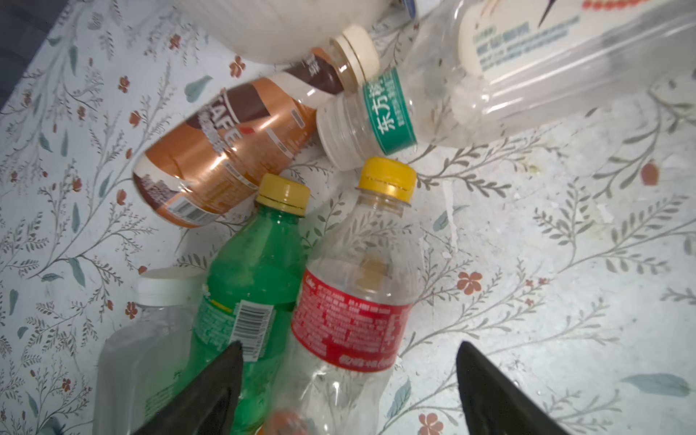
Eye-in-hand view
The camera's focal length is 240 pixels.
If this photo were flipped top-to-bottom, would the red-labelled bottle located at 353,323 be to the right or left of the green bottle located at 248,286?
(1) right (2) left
(1) right

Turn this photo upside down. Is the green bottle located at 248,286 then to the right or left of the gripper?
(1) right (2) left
(1) right

